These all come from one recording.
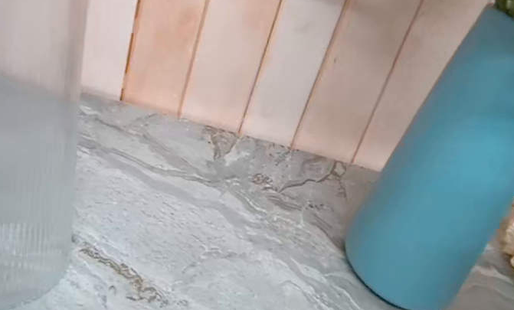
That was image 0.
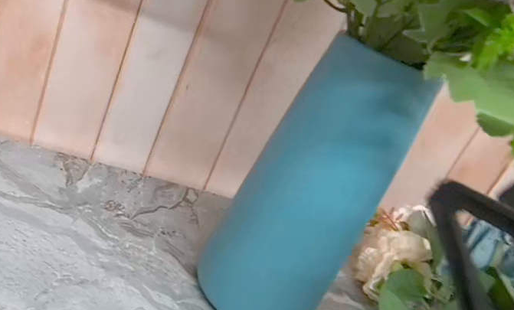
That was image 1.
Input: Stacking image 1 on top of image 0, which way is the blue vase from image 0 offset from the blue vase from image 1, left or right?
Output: right
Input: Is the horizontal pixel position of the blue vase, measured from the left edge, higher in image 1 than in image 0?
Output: no
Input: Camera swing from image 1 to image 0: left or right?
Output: left
